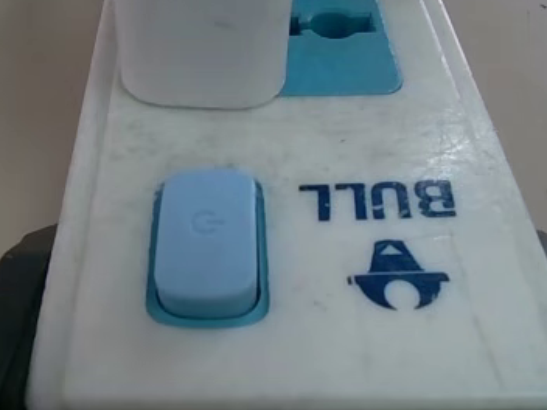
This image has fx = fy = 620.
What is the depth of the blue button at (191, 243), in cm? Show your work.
Real span ≈ 1.1 cm
Edge pixels: (154, 243), (257, 243)
Apparent span = 257 − 154 = 103 px
Depth = focal length × real span / apparent span = 620 × 1.1 / 103 = 6.6 cm
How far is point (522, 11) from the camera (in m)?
0.153
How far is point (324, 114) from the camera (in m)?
0.082
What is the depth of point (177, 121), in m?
0.082
